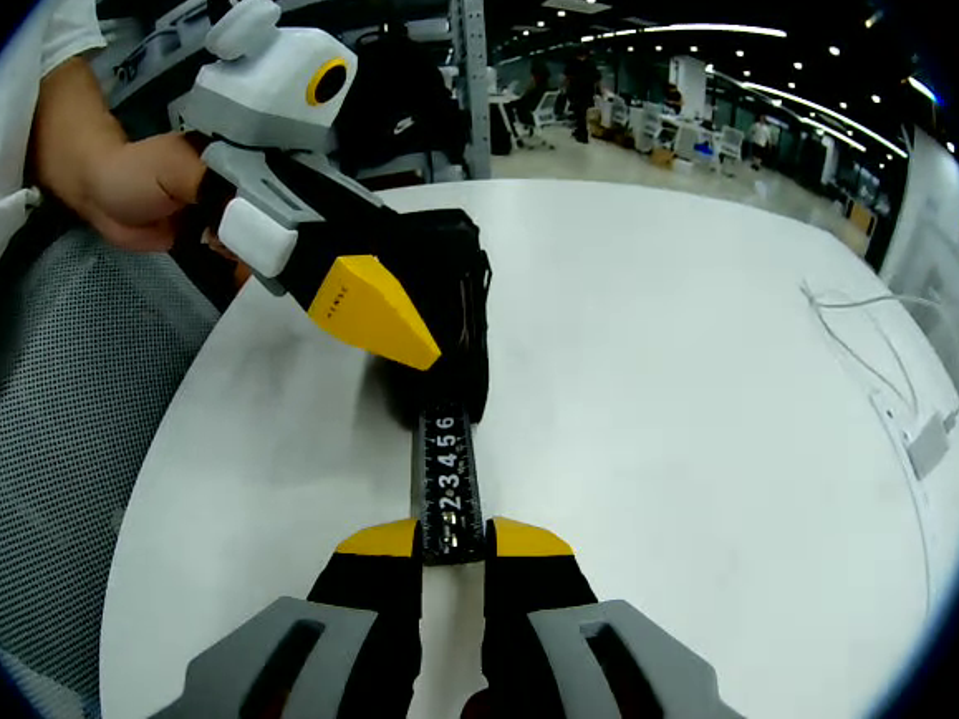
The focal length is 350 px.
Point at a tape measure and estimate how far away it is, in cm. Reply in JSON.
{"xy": [448, 502], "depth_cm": 11.8}
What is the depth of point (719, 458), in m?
0.142
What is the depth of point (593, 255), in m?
0.282
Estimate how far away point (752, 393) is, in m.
0.168
